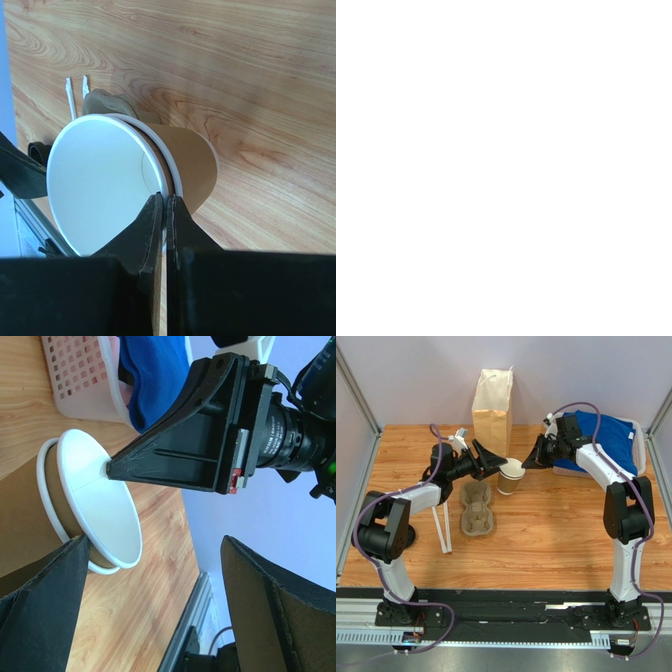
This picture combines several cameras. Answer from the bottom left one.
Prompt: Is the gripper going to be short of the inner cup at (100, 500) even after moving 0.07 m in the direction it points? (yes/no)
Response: No

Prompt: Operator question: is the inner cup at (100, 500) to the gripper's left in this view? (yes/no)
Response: Yes

